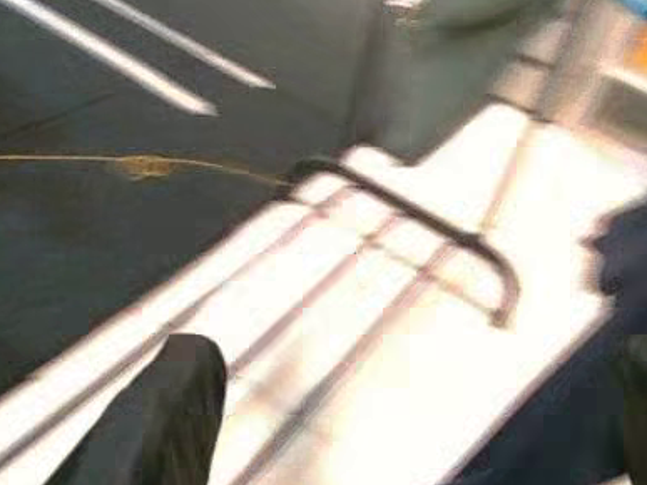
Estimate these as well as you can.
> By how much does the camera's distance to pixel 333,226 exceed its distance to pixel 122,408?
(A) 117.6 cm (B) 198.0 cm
A
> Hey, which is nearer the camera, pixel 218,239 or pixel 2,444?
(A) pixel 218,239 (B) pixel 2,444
B
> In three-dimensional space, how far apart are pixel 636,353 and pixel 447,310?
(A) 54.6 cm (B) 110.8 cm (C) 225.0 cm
B
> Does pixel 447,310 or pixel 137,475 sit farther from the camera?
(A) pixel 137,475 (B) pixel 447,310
B
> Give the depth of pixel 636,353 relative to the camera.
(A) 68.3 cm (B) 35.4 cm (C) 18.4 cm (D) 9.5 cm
D
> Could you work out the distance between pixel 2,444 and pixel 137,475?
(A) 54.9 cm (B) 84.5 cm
B
